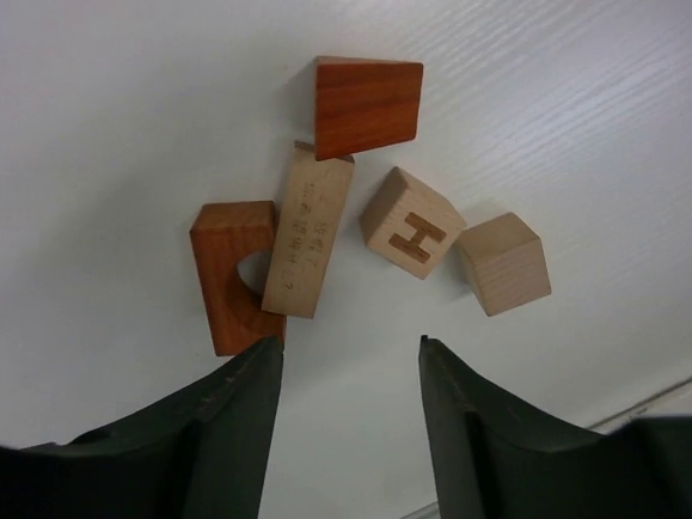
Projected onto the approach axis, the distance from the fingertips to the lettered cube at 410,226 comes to 0.052m.
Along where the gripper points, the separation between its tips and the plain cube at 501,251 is 0.052m.
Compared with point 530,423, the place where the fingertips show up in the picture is higher.
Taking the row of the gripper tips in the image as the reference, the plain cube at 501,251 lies above it.
